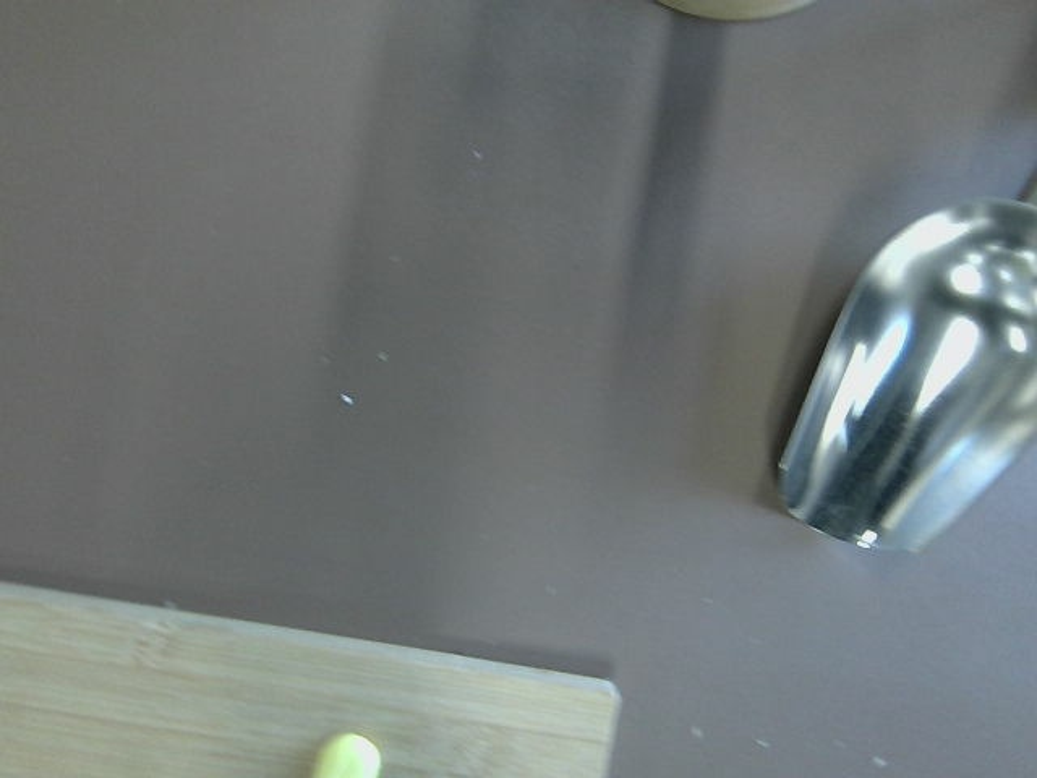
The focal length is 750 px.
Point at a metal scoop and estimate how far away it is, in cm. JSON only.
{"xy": [919, 409], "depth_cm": 30.7}
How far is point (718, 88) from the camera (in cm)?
33.3
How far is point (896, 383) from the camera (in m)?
0.306
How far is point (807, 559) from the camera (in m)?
0.325
